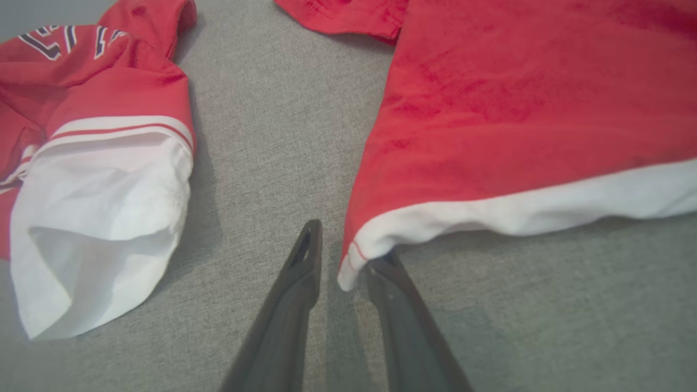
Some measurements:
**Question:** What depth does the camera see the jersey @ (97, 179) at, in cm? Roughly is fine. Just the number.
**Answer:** 13

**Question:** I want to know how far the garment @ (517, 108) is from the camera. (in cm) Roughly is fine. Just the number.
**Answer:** 11

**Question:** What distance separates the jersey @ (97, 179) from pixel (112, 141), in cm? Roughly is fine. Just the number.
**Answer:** 3

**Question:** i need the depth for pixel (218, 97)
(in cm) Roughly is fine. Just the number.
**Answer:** 17

